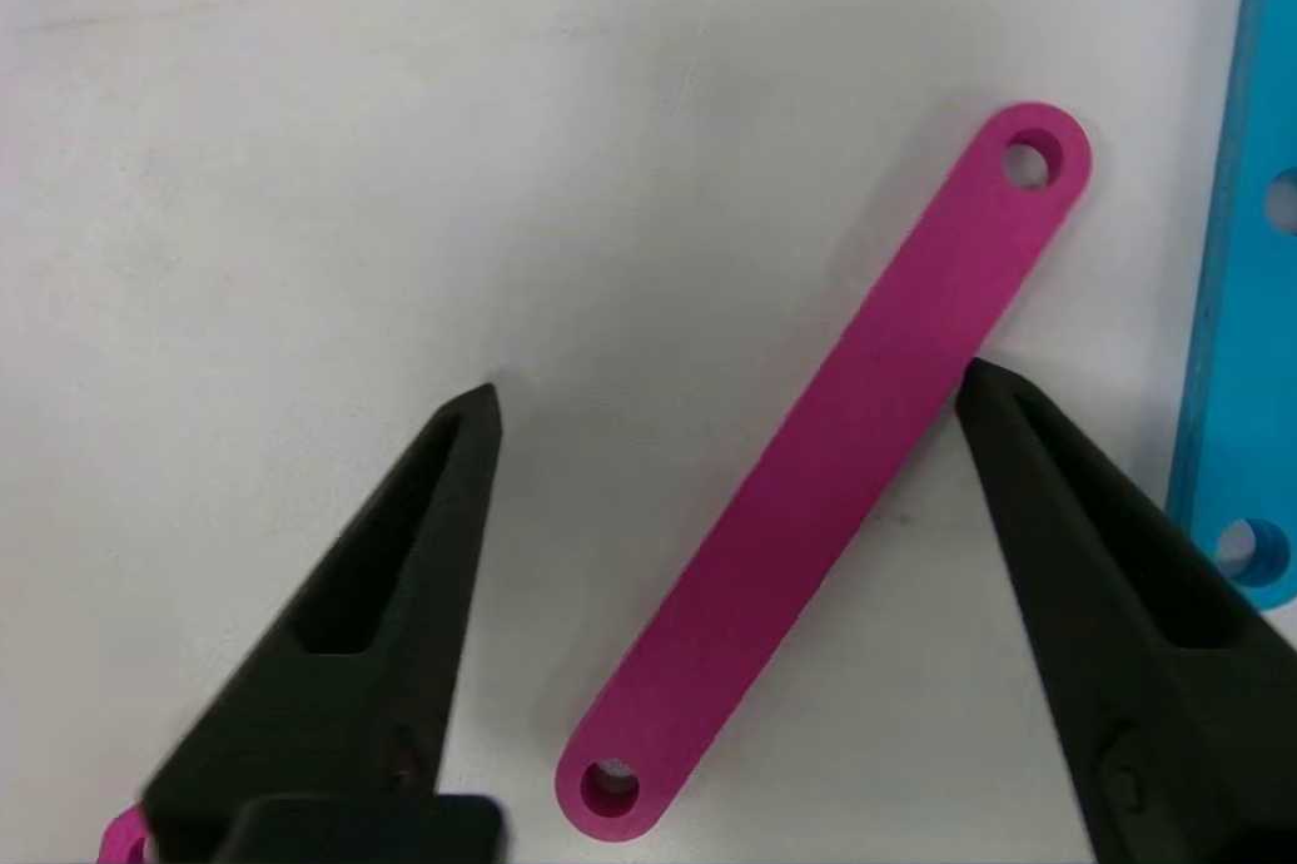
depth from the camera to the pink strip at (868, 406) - 119 millimetres
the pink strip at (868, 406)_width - 17 millimetres
